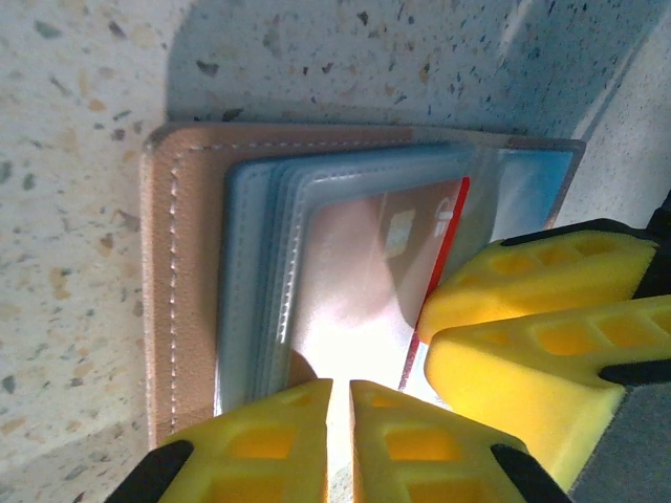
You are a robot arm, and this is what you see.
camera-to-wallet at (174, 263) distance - 6.1 centimeters.
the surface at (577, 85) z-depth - 15.3 centimeters.
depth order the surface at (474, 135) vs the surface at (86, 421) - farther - The surface at (474, 135).
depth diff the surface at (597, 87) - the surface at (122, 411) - 9.7 centimeters.
